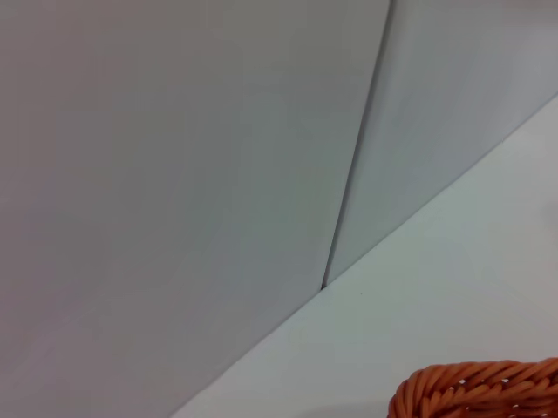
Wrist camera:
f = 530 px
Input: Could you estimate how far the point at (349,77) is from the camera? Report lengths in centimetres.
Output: 21.7 cm
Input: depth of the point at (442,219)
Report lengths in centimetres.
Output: 40.9 cm
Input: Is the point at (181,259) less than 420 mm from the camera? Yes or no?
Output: yes
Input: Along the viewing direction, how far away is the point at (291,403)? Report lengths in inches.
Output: 11.2 in
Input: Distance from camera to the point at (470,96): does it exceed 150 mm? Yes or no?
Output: yes
